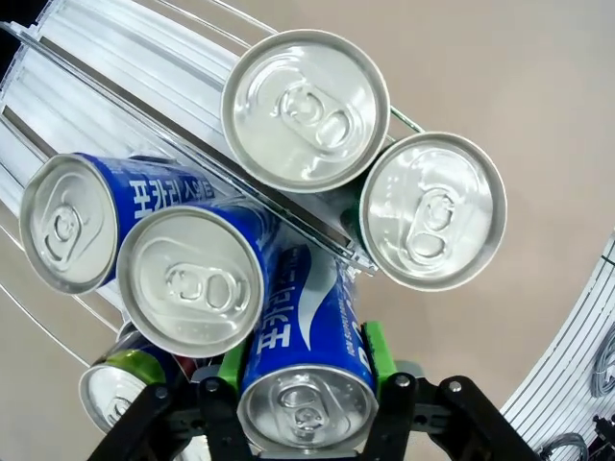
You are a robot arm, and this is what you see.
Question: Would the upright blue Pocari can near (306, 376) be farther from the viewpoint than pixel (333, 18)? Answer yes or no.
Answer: no

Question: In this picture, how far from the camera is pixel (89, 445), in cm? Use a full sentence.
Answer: The camera sees pixel (89, 445) at a depth of 28.2 centimeters.

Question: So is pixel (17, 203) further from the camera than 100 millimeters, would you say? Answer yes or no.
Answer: yes

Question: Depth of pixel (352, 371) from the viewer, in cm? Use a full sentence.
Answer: Seen from the camera, pixel (352, 371) lies at a depth of 10.0 centimeters.

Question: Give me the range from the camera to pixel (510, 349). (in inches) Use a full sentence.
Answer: The depth of pixel (510, 349) is 10.7 inches.

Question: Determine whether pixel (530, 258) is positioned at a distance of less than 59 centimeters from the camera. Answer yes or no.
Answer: yes

